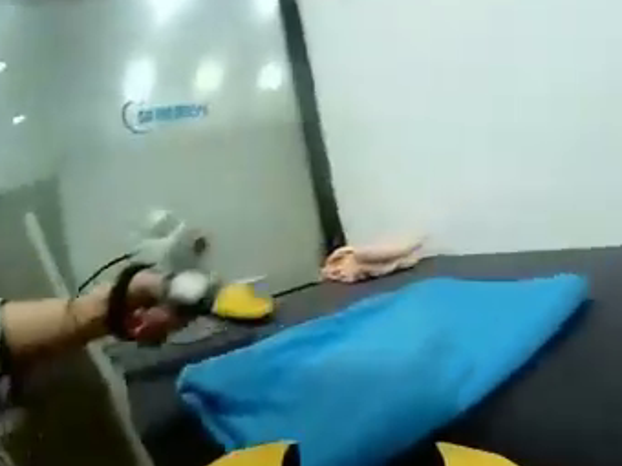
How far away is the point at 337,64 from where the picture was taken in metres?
1.070

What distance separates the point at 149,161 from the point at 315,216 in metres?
0.537

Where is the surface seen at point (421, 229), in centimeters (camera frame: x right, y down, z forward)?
(26.8, -1.1, 91.5)

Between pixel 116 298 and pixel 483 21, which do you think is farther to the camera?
pixel 483 21

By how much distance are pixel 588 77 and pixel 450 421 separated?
0.626 meters

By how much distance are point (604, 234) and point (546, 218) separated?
0.407ft

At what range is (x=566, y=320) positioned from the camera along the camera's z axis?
0.279 m

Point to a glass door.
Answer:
(134, 105)

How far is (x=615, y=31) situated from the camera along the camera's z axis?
16.72 inches

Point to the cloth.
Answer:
(390, 360)

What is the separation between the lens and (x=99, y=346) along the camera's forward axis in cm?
88.2

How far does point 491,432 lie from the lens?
0.539 ft

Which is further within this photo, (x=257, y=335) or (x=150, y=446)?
(x=257, y=335)

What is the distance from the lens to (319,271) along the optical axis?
1206 millimetres

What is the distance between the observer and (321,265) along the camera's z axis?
1212mm

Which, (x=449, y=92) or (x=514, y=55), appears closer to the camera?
(x=514, y=55)

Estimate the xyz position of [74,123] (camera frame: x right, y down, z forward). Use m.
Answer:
(-0.638, -0.299, 0.860)

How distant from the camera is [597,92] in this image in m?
0.488

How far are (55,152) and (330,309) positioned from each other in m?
0.817
